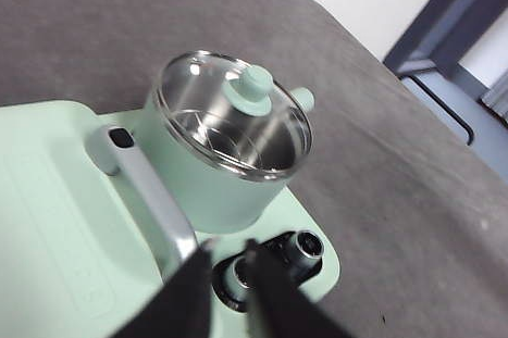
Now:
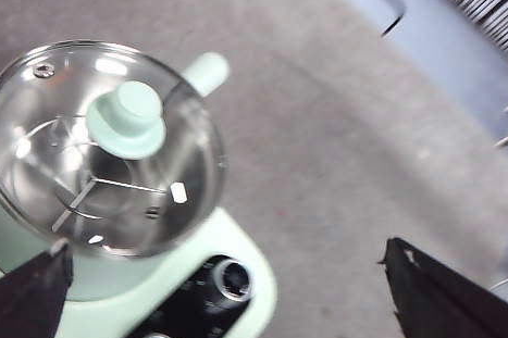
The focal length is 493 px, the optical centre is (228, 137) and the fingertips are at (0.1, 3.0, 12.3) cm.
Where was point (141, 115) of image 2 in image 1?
[261, 83]
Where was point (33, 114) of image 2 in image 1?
[184, 95]
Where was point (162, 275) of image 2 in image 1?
[253, 231]
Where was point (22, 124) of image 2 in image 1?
[178, 100]
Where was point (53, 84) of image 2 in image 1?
[199, 80]
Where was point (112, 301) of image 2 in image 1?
[218, 235]
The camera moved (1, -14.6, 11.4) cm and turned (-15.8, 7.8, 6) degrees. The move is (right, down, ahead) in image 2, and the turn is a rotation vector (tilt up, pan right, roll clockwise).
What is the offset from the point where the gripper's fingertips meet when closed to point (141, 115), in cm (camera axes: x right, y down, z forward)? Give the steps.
Same point in image 1: (261, 83)
Lens distortion: small
Without the rotation = (261, 83) rotated by (15.8, -7.8, -6) degrees = (180, -63)
Parallax in y = -63 - 115 = -178 px
Pixels from centre = -63 - 137 = -200 px
Depth = (focal length · move down - pixels from centre · move ahead) / parallax = (493 · (-14.6) - (-200) · 11.4) / (-178) = (-7197.8 - (-2280)) / (-178) = -4917.8 / (-178) = 27.6 cm
Right of the camera = (x - centre x) · depth / focal length = (141 - 228) · 27.6 / 493 = -4.9 cm
Down from the camera = (y - centre y) · depth / focal length = (115 - 137) · 27.6 / 493 = -1.2 cm
Offset = (right, down, depth) - fingertips = (-4.9, -1.2, 27.6) - (0.1, 3.0, 12.3) = (-5.0, -4.2, 15.3) cm
Is that point where the fingertips would close? no
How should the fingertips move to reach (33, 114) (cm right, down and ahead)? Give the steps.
Same point in image 1: (184, 95)
Lens distortion: small
Without the rotation = (184, 95) rotated by (15.8, -7.8, -6) degrees = (98, -43)
Parallax in y = -43 - 114 = -157 px
Pixels from centre = -43 - 137 = -180 px
Depth = (focal length · move down - pixels from centre · move ahead) / parallax = (493 · (-14.6) - (-180) · 11.4) / (-157) = (-7197.8 - (-2052)) / (-157) = -5145.8 / (-157) = 32.8 cm
Right of the camera = (x - centre x) · depth / focal length = (33 - 228) · 32.8 / 493 = -13.0 cm
Down from the camera = (y - centre y) · depth / focal length = (114 - 137) · 32.8 / 493 = -1.5 cm
Offset = (right, down, depth) - fingertips = (-13.0, -1.5, 32.8) - (0.1, 3.0, 12.3) = (-13.1, -4.5, 20.5) cm
Is that point where the fingertips would close? no
